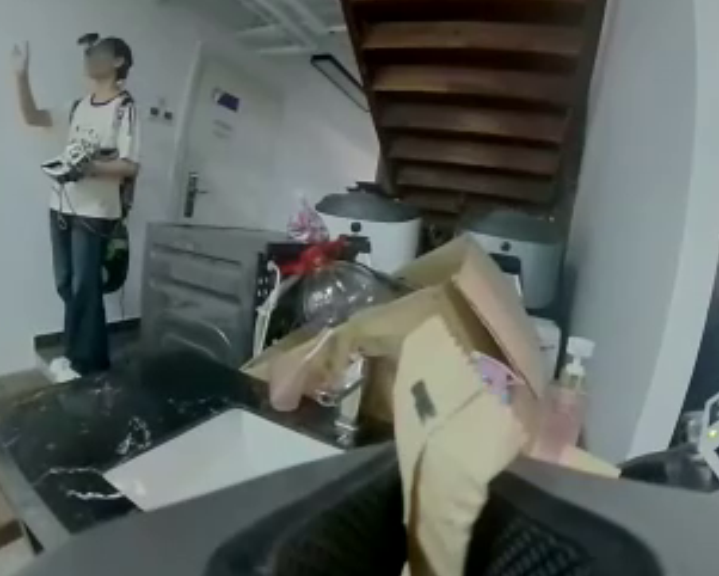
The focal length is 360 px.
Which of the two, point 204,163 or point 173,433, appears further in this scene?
point 204,163

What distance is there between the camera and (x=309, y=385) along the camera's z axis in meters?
0.732

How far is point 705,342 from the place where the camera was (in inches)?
27.04

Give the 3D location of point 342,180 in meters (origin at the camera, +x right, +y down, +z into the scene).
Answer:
(-0.228, -1.343, 4.424)

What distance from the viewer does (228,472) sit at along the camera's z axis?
2.115 ft

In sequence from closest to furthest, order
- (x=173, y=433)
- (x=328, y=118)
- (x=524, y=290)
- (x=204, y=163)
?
(x=173, y=433) → (x=524, y=290) → (x=204, y=163) → (x=328, y=118)

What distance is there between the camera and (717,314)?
661mm

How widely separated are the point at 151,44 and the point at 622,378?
3072mm

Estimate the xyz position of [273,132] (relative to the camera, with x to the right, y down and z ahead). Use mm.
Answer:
(-868, -1502, 3365)

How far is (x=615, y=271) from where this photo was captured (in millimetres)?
1102

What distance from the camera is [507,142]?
87.05 inches

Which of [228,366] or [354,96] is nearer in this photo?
[228,366]

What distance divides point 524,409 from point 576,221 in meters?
2.084

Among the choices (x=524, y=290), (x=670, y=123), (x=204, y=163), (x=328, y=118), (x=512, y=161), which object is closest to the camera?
(x=670, y=123)

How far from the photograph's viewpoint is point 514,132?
198.9 centimetres

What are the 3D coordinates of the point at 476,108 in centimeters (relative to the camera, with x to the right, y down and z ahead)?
(72.5, -115.9, 206.9)

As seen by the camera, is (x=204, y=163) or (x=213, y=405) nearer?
(x=213, y=405)

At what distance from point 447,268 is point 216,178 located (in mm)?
2513

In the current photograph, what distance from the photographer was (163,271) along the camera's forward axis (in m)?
1.129

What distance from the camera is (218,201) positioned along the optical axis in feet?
9.700

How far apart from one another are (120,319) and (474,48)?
2747 mm

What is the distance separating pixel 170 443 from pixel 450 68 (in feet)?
7.182

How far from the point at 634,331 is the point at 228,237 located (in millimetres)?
1169
